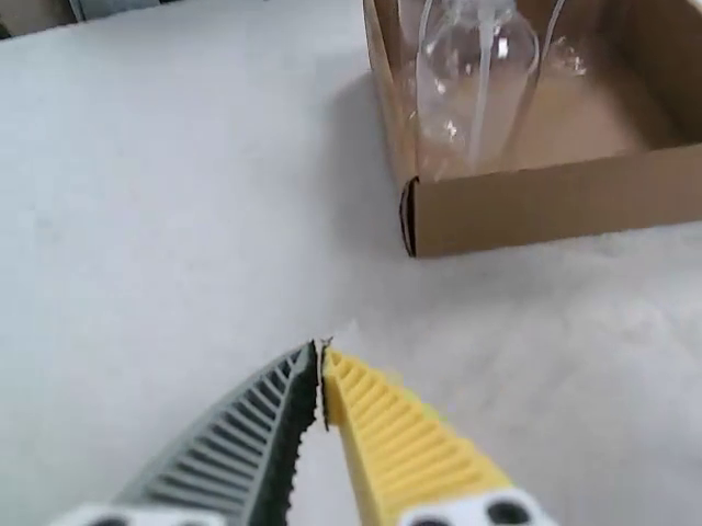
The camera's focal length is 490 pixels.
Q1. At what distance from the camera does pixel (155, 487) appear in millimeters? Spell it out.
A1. eighty-three millimetres

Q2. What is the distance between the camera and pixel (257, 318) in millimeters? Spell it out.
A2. two hundred twenty-two millimetres

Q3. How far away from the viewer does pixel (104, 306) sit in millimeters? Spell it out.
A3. two hundred thirty-six millimetres

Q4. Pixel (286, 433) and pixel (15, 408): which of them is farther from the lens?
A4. pixel (15, 408)

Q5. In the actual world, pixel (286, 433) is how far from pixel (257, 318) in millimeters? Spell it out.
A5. one hundred twenty-five millimetres

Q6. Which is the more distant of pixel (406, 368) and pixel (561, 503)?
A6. pixel (406, 368)

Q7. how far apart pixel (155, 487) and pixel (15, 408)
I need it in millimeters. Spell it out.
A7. one hundred sixty-nine millimetres

